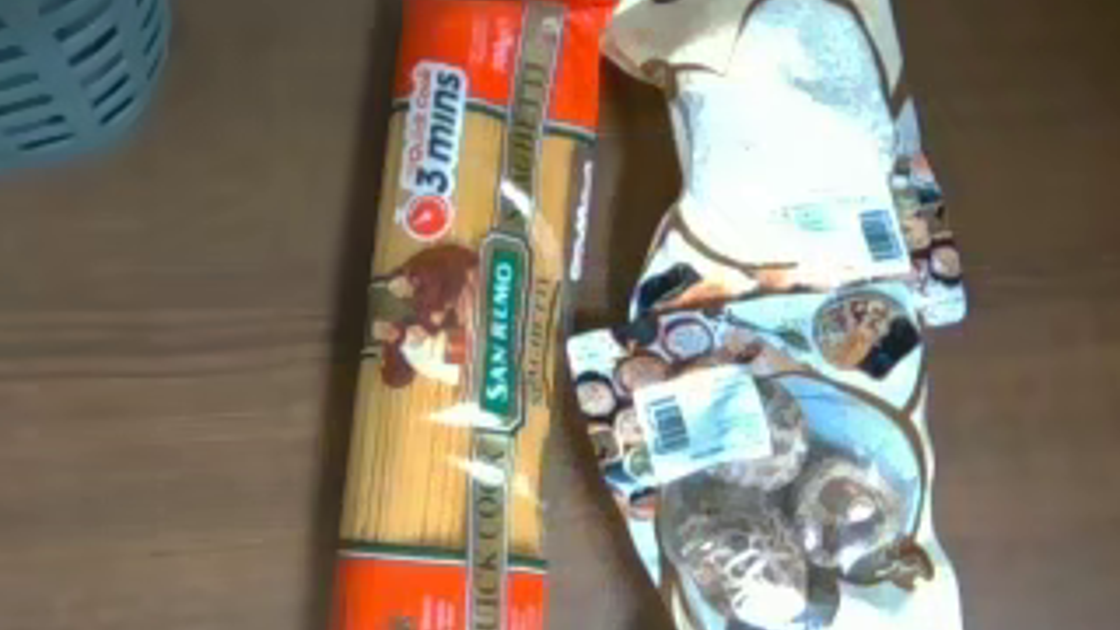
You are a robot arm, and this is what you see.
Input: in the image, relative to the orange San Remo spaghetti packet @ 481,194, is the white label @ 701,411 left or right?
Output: right
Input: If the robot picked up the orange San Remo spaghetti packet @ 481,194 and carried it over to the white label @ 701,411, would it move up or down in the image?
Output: down
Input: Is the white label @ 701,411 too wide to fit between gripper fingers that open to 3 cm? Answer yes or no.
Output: yes
